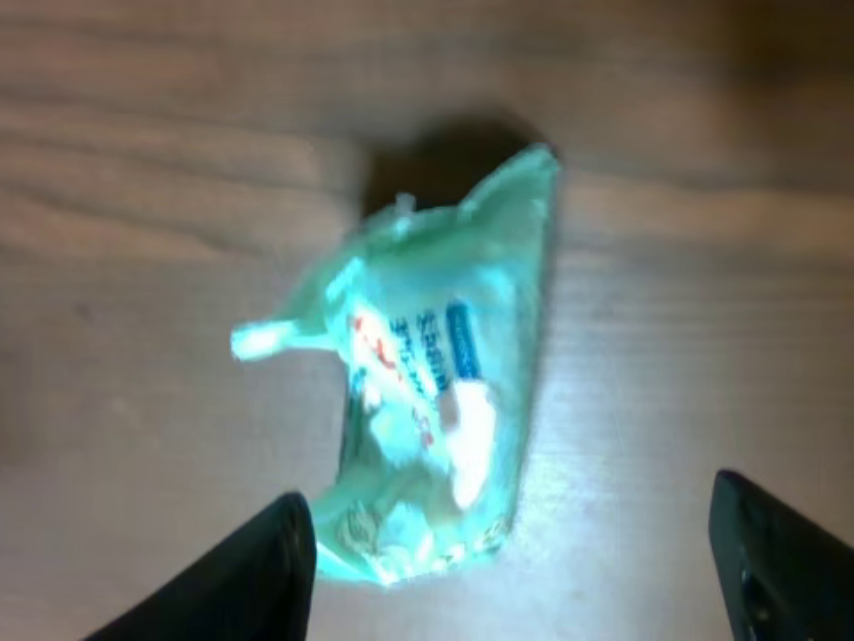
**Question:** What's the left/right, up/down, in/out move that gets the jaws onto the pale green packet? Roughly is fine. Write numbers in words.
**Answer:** two centimetres to the left, two centimetres up, four centimetres forward

